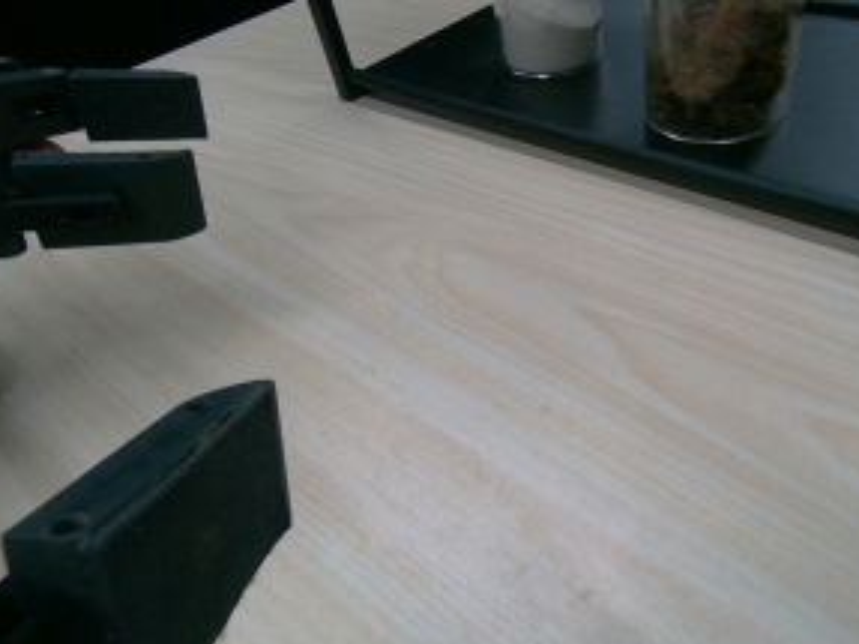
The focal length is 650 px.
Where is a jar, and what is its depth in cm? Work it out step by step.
Pixel: (719, 40)
Edge pixels: (647, 71), (788, 71)
Size in the image = 788 − 647 = 141 px
Physical size ≈ 5.9 cm
Distance = focal length × physical size / size in the image = 650 × 5.9 / 141 = 27.2 cm
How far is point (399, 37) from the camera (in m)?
0.457
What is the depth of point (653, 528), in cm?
17.2
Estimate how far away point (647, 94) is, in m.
0.305
